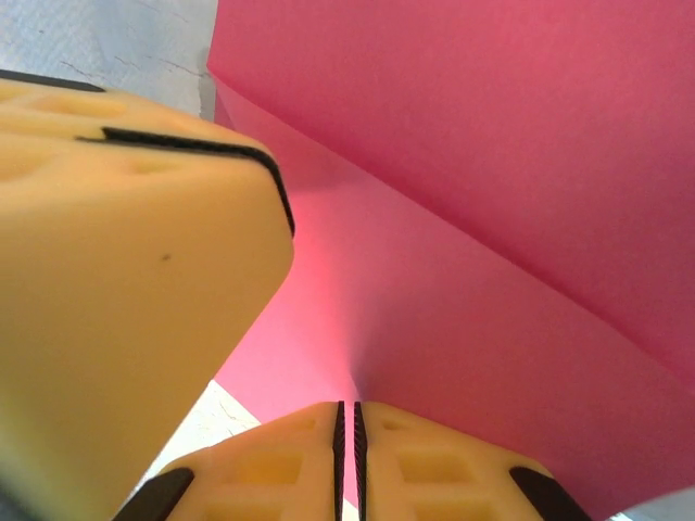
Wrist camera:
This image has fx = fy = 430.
viewer distance to the point at 418,373 (mm):
75
lens-to-point at 544,503 distance (mm):
53
point-to-point distance the point at 418,373–the point at 313,239 (mm):
31
Euclidean distance the point at 287,437 to the point at 353,444 (mm):
28
the point at 197,454 distance from lens (mm):
67
the point at 365,393 distance from the point at 197,454 (mm):
34
